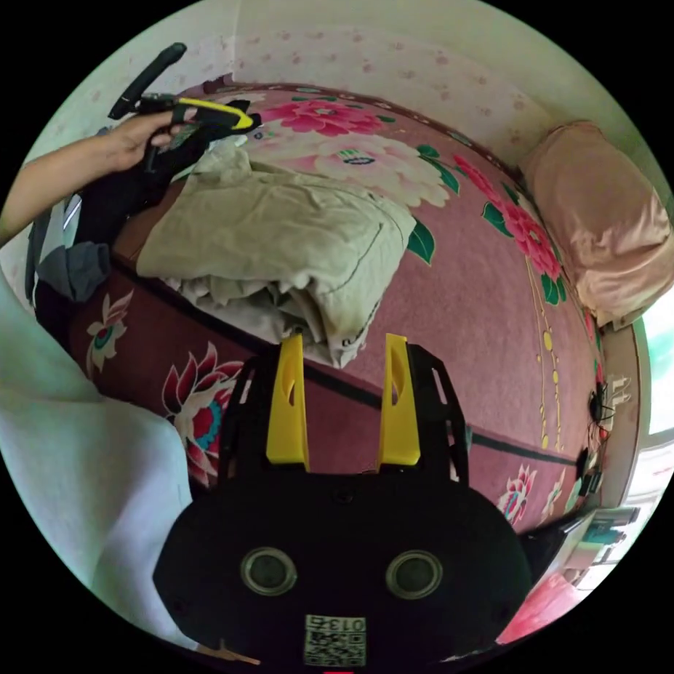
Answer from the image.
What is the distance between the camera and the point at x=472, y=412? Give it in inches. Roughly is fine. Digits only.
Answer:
10
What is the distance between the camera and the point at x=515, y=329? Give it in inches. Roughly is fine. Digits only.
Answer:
13
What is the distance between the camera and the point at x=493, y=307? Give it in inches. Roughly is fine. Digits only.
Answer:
13
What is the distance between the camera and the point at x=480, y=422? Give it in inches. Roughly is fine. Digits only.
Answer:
10
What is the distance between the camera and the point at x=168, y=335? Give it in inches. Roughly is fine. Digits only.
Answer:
9
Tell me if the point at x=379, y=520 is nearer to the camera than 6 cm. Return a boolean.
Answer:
true
